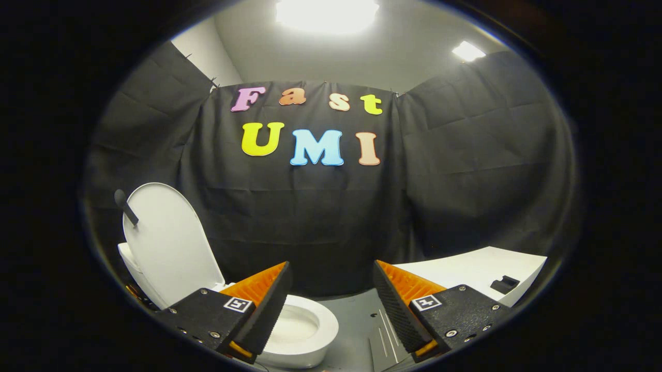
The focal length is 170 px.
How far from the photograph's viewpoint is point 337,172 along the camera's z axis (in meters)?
1.107

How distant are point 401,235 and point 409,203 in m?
0.255

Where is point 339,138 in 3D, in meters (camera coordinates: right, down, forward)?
(0.018, -0.441, 1.144)

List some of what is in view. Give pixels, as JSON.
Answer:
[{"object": "dark handle", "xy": [126, 206]}, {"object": "lid", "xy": [168, 247]}, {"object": "white worktop", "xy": [481, 268]}, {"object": "bowl", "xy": [302, 328]}]

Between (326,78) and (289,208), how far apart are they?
2715mm

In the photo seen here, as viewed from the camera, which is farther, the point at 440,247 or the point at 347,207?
the point at 347,207

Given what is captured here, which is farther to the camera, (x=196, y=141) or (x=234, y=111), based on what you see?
(x=234, y=111)

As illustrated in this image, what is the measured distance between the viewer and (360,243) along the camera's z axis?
1072 millimetres

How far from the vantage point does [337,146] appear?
1.130 meters

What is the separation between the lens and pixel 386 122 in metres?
1.246

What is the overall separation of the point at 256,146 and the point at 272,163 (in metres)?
0.196

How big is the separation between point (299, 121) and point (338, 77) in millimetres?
2016

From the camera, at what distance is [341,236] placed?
1048 mm

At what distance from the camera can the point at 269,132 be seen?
1.078m

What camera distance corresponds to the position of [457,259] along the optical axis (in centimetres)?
49.8

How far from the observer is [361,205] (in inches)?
43.24

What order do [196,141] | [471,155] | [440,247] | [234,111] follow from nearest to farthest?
[471,155], [440,247], [196,141], [234,111]

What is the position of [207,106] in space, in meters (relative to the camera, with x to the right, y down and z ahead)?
(-1.098, -0.847, 0.924)
